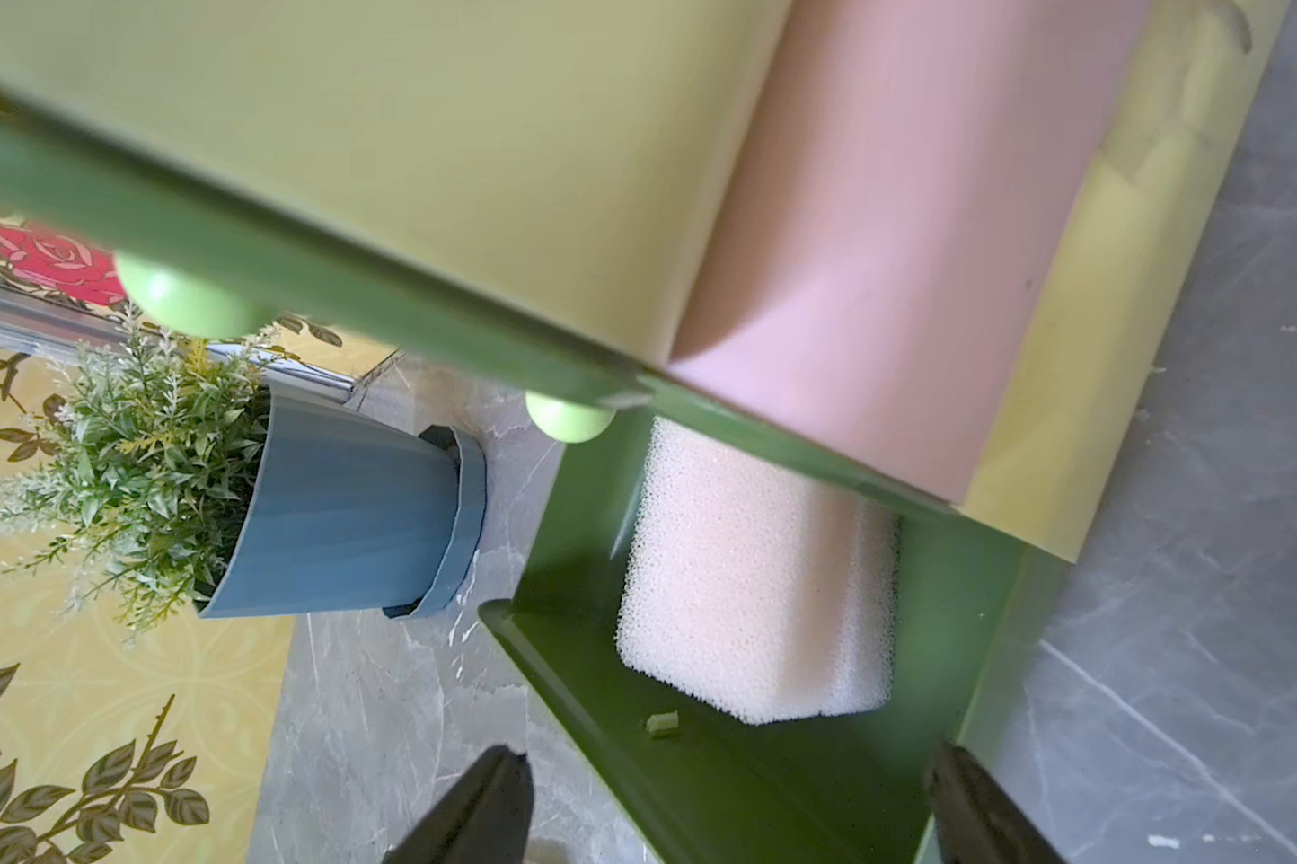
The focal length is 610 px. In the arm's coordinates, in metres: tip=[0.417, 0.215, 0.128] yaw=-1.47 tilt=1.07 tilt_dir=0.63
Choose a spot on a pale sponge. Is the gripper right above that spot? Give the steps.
Pale sponge: pixel (762, 566)
Where the gripper would land: (991, 747)
Offset right in the image ≈ -0.028 m
Offset up in the image ≈ 0.041 m
Image right, in the arm's axes = (cos(yaw), sin(yaw)) = (cos(-1.47), sin(-1.47)) = (0.101, -0.995)
Image up, in the arm's axes = (-sin(yaw), cos(yaw)) = (0.995, 0.101)
Move = offset right × image right + offset up × image up = -0.028 × (0.101, -0.995) + 0.041 × (0.995, 0.101) = (0.038, 0.032) m
New position = tip + move = (0.417, 0.215) + (0.038, 0.032) = (0.455, 0.247) m
Distance to move = √(0.038² + 0.032²) = 0.050 m
Lined up (within 0.02 m)? 0.050 ≥ 0.02, so no
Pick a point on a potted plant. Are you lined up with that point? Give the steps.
Potted plant: pixel (217, 494)
Where the gripper would land: (991, 747)
Offset right in the image ≈ -0.358 m
Offset up in the image ≈ 0.109 m
Image right, in the arm's axes = (cos(yaw), sin(yaw)) = (cos(-1.47), sin(-1.47)) = (0.101, -0.995)
Image up, in the arm's axes = (-sin(yaw), cos(yaw)) = (0.995, 0.101)
Move = offset right × image right + offset up × image up = -0.358 × (0.101, -0.995) + 0.109 × (0.995, 0.101) = (0.072, 0.367) m
New position = tip + move = (0.417, 0.215) + (0.072, 0.367) = (0.489, 0.582) m
Distance to move = √(0.072² + 0.367²) = 0.374 m
Lined up (within 0.02 m)? 0.374 ≥ 0.02, so no
